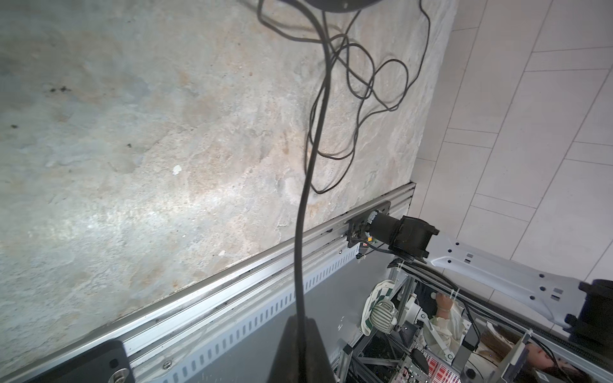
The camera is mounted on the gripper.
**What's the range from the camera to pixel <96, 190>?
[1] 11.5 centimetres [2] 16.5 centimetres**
2

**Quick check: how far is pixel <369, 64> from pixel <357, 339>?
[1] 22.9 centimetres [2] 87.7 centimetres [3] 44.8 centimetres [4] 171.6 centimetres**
2

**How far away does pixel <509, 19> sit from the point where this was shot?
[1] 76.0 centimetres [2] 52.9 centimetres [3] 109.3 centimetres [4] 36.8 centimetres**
2

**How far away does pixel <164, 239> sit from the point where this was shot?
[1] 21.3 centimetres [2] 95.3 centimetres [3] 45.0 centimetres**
1

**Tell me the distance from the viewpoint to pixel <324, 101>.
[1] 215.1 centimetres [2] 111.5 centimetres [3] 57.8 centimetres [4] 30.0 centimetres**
4

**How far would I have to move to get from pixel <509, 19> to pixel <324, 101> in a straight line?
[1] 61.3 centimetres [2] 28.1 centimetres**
1

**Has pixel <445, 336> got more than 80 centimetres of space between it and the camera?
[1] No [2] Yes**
2

